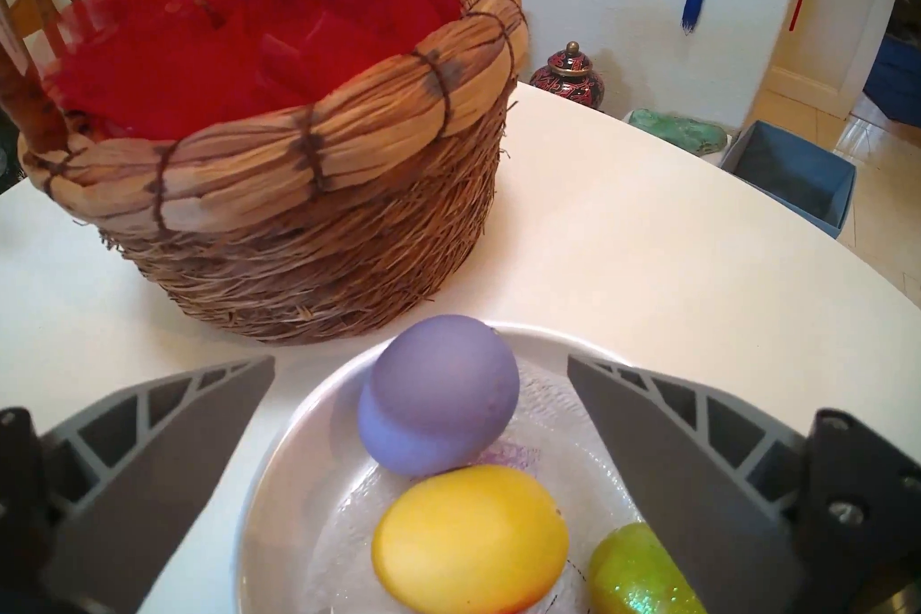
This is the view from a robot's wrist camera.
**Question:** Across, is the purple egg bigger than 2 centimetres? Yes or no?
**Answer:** Yes

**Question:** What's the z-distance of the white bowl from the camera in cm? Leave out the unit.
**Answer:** 12.2

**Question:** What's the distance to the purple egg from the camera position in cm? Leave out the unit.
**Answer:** 11.2

